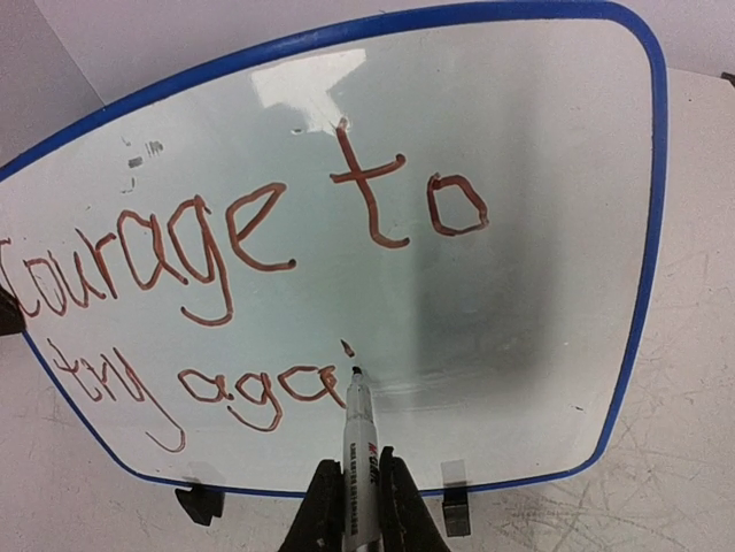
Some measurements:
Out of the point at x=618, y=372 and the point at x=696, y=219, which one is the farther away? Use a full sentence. Between the point at x=618, y=372 and the point at x=696, y=219, the object deeper in the scene is the point at x=696, y=219.
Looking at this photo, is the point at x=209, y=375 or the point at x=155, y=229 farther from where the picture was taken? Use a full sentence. In terms of distance to the camera, between the point at x=209, y=375 and the point at x=155, y=229 the larger belongs to the point at x=209, y=375.
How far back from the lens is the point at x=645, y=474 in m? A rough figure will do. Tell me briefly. The point at x=645, y=474 sits 0.18m from the camera.
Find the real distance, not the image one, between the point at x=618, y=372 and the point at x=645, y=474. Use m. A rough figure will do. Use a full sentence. Measured in 3D, the distance from the point at x=618, y=372 to the point at x=645, y=474 is 0.11m.
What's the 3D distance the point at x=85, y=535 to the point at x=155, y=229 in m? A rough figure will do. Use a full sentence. A string stretched from the point at x=85, y=535 to the point at x=155, y=229 would measure 0.29m.
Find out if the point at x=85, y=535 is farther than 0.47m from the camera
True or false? False
